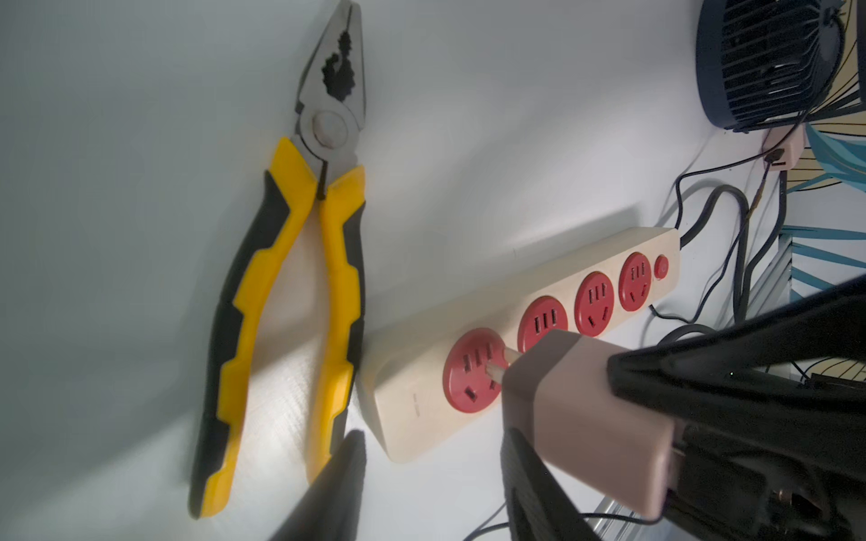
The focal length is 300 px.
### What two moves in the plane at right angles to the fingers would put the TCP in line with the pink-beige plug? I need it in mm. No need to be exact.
40 millimetres right and 18 millimetres up.

